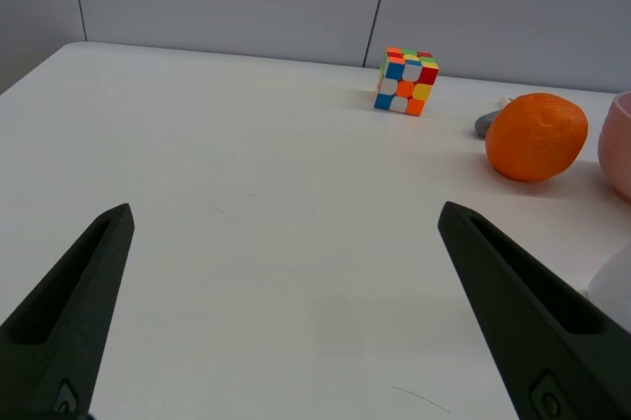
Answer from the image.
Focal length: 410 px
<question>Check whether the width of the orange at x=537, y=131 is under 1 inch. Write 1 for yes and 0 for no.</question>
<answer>0</answer>
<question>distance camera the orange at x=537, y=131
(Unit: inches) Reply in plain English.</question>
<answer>That's 13.3 inches.</answer>
